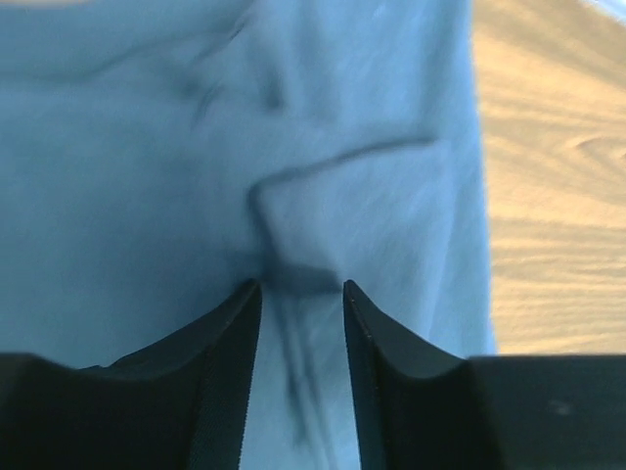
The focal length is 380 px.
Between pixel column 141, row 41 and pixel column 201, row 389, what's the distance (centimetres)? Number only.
10.7

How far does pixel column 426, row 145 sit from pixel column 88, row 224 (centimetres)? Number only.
14.0

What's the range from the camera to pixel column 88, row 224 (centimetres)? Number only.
12.6

